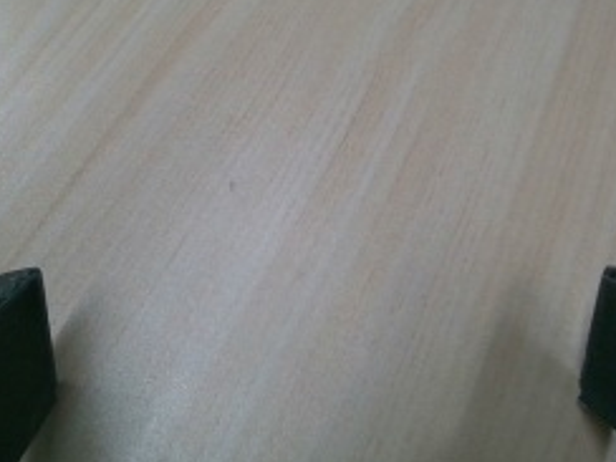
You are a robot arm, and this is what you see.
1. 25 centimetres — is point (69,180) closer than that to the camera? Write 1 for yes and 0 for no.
1
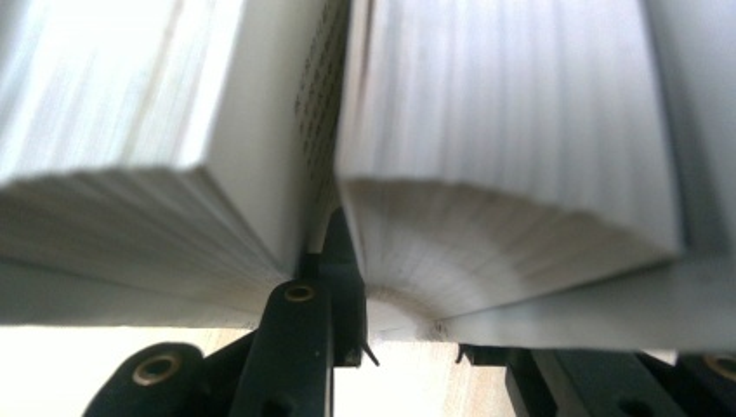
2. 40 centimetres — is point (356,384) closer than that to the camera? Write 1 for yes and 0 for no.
1
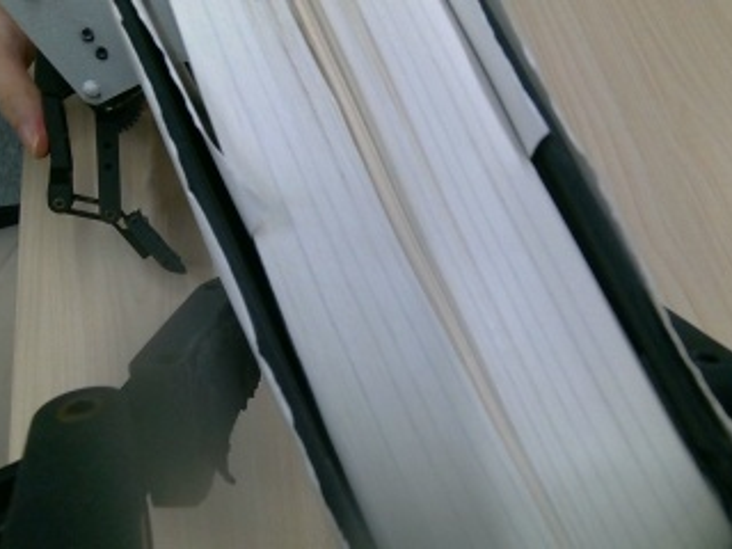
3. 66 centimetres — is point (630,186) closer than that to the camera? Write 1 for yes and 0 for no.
1
